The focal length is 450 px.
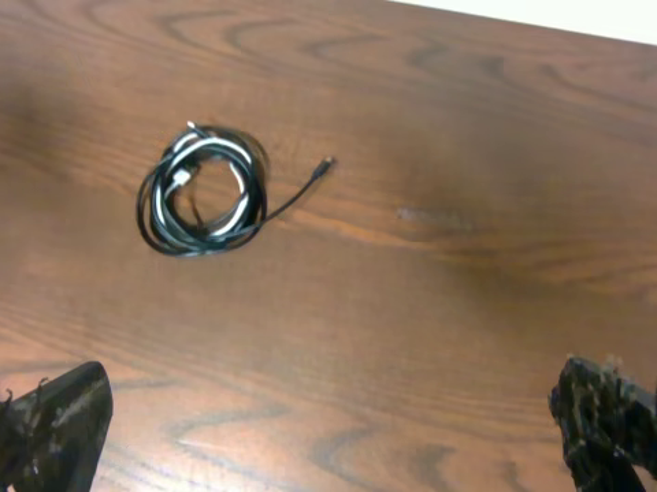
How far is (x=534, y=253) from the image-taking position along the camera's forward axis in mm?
473

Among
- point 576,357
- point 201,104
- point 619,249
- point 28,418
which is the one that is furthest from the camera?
point 201,104

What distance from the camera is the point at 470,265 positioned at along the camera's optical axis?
0.47 meters

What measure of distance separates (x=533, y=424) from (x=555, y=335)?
9.0 cm

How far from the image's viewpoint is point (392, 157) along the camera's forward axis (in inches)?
20.11

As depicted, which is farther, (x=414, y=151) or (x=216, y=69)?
(x=216, y=69)

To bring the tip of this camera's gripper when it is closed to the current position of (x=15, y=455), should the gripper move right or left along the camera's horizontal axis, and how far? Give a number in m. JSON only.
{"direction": "left", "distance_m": 0.046}

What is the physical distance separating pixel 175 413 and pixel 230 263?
0.16 metres

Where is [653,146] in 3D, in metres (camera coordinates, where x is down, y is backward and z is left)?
(-0.116, -0.516, -0.380)

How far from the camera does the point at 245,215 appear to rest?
1.514 feet

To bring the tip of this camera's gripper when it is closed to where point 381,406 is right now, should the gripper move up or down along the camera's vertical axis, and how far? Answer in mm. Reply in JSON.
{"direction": "down", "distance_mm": 118}

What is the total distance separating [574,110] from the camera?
1.748ft

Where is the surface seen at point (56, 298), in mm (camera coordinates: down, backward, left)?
(55, -456, 282)

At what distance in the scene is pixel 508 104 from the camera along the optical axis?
1.755 feet

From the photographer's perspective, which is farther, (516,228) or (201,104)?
(201,104)

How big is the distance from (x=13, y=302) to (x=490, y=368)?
0.49 metres

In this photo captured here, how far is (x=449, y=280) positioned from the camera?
0.46 metres

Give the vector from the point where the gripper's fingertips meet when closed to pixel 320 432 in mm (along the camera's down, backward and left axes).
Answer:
(140, -321, 6)

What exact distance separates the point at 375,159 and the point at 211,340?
26.8cm

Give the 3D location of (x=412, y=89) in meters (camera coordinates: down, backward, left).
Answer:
(-0.192, -0.542, -0.103)

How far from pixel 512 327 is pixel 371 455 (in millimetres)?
187

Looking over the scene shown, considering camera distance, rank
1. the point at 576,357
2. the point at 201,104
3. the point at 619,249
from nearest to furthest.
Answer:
the point at 576,357, the point at 619,249, the point at 201,104

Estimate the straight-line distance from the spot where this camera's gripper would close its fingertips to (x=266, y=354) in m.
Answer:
0.36

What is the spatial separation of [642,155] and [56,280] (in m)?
0.67

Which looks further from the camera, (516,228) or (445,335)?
(516,228)

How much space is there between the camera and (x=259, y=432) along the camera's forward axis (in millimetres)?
416

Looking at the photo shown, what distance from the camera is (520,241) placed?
1.568 feet
